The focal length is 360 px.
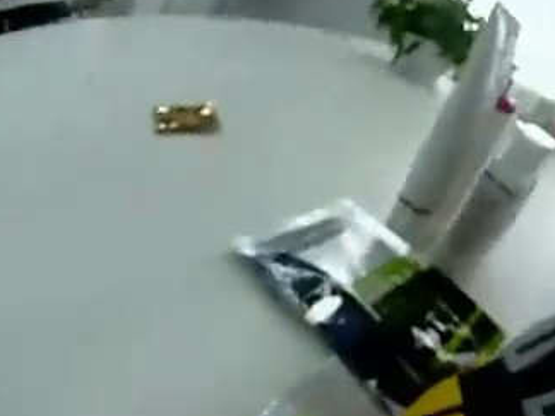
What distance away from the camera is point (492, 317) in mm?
224

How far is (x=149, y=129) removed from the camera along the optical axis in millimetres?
323

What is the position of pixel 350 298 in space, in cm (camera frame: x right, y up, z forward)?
(4.2, -5.1, 20.0)

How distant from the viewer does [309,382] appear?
15.5cm

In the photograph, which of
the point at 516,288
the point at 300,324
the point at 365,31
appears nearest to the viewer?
the point at 300,324

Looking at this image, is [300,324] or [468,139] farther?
[468,139]

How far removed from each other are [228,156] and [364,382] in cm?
21.4

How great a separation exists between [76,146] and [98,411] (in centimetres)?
23.0

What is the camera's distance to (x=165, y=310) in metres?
0.17

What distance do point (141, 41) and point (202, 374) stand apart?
65.7 cm

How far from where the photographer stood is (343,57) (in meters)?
0.89

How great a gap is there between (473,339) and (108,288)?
22.0 cm

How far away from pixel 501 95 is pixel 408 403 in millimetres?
211

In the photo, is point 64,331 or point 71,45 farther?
point 71,45

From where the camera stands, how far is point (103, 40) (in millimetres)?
604

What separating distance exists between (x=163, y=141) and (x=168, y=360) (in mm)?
211

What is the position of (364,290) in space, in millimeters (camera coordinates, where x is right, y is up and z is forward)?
(51, -48, 208)

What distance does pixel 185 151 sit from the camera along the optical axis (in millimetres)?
301

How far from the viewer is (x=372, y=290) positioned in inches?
8.24

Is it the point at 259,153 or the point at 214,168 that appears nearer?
the point at 214,168

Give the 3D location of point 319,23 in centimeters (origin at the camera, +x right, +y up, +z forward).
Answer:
(34.5, 158.6, 279.8)

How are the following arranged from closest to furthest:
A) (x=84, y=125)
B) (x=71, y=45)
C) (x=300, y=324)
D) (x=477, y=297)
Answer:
(x=300, y=324)
(x=477, y=297)
(x=84, y=125)
(x=71, y=45)

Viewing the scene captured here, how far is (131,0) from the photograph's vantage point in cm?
226.7
